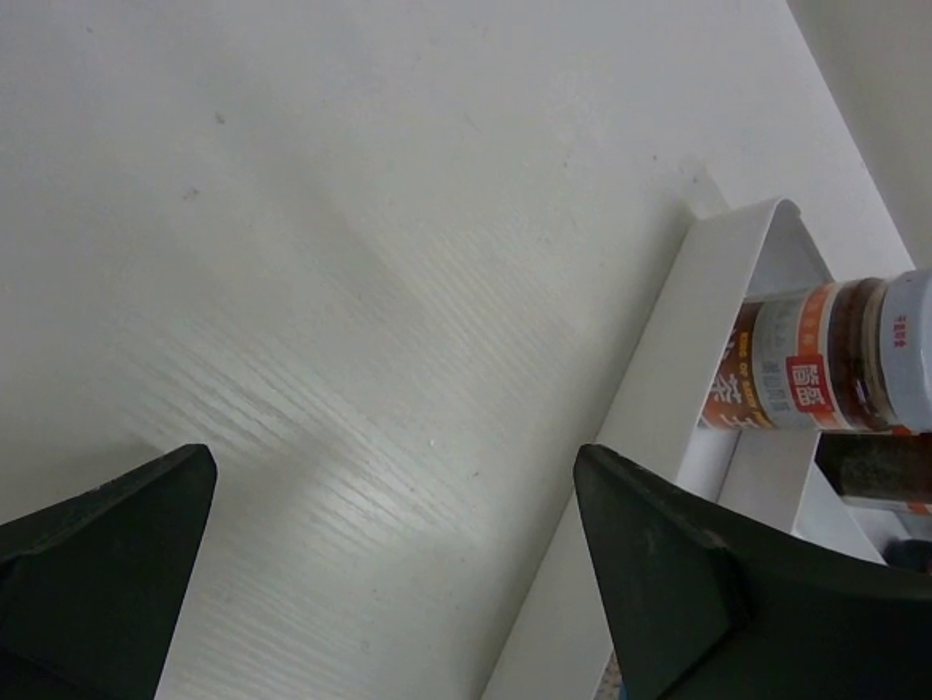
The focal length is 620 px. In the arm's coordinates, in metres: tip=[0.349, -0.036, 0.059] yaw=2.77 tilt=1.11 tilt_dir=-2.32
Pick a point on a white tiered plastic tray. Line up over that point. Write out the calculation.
White tiered plastic tray: pixel (749, 250)
Spot straight below the gripper: (305, 458)
Error right in the picture ~ 0.181 m
Error up in the picture ~ 0.087 m
Picture right, in the arm's axes = (cos(yaw), sin(yaw)) = (cos(2.77), sin(2.77)) = (-0.932, 0.363)
Picture up, in the arm's axes = (-sin(yaw), cos(yaw)) = (-0.363, -0.932)
Move = error right * picture right + error up * picture up = 0.181 * (-0.932, 0.363) + 0.087 * (-0.363, -0.932) = (-0.200, -0.015) m
Goal = tip + move = (0.349, -0.036) + (-0.200, -0.015) = (0.149, -0.051) m
Length of the move = sqrt((-0.200)**2 + (-0.015)**2) = 0.201 m
Lined up already (within 0.02 m)? 0.201 >= 0.02, so no
